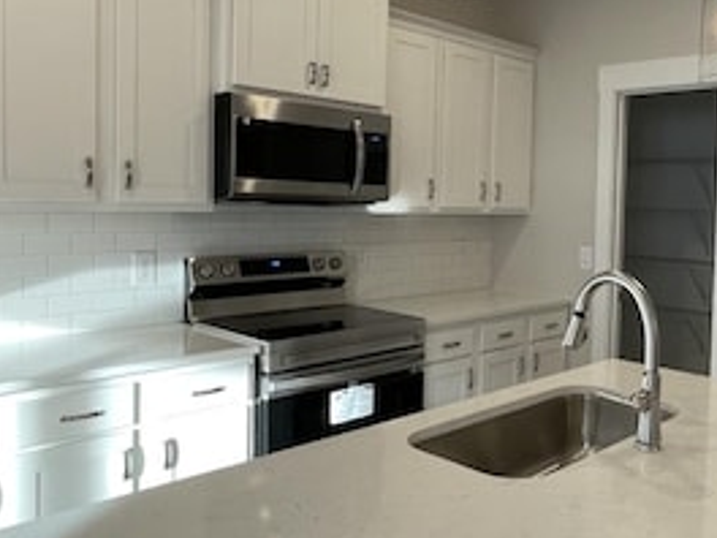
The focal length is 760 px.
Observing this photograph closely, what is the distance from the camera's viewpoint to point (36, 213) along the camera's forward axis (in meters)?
3.02

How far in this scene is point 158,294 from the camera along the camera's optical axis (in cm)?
332

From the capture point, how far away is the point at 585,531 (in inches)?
48.3

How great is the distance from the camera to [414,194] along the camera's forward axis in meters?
3.76

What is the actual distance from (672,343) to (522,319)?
1.30m

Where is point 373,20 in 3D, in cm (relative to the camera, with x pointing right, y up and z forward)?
(9, 108, 334)

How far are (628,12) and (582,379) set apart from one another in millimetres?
2373

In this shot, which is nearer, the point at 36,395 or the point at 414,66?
the point at 36,395

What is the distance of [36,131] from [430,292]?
2137 millimetres

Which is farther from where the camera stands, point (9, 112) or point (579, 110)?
point (579, 110)

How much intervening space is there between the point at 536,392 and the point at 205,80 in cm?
178

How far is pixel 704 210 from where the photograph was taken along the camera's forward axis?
4.16 metres

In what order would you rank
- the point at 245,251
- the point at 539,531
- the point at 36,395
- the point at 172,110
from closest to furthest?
the point at 539,531 < the point at 36,395 < the point at 172,110 < the point at 245,251

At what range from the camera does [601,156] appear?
3829 mm

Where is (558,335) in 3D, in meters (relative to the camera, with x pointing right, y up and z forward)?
(1.09, -0.35, 3.98)

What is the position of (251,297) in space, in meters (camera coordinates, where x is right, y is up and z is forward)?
(-0.41, -0.11, 3.50)

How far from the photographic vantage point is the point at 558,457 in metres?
2.04

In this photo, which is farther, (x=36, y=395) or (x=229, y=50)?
(x=229, y=50)

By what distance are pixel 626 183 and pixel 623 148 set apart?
0.29 meters

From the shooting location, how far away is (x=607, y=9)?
378cm

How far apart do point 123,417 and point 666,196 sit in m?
3.19

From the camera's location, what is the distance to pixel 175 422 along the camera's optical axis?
9.00ft

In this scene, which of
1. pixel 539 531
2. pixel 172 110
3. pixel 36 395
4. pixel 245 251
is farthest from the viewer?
pixel 245 251
